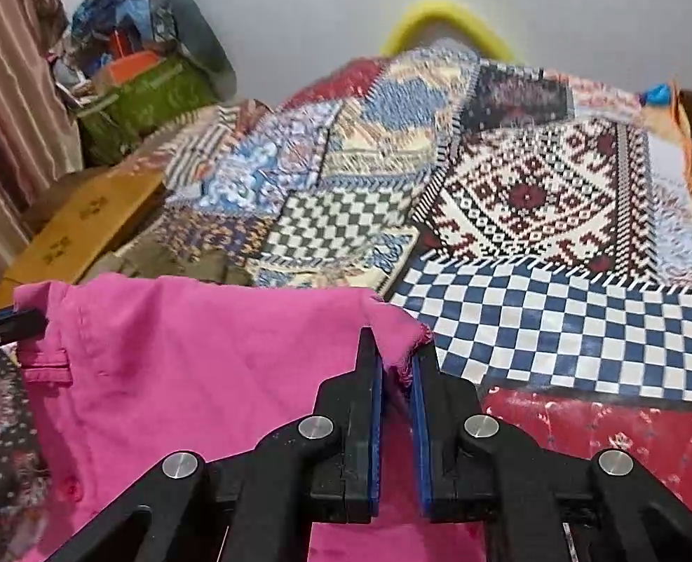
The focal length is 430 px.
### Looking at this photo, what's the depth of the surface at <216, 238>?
roughly 55.5 cm

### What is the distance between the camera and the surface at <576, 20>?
roughly 99.6 cm

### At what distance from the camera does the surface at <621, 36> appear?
roughly 96.6 cm

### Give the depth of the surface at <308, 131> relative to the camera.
roughly 59.7 cm

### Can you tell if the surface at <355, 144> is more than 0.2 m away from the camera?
yep

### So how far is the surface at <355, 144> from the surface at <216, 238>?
roughly 22.0 cm

